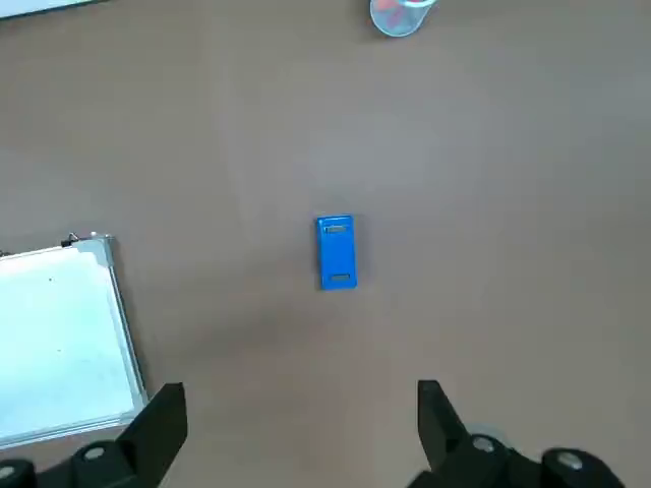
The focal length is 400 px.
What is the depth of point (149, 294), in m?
0.607
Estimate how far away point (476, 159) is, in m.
0.599
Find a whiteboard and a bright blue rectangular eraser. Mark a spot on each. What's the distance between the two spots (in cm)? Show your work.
Whiteboard: pixel (71, 378), depth ~ 61.2 cm
Bright blue rectangular eraser: pixel (336, 234), depth ~ 56.7 cm
Offset across the image ~ 47.1 cm
Depth offset = 61.2 - 56.7 = 4.5 cm
Total distance = sqrt(offset across the image**2 + depth offset**2) = sqrt(47.1**2 + 4.5**2) = 47.3 cm
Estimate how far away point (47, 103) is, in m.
0.572
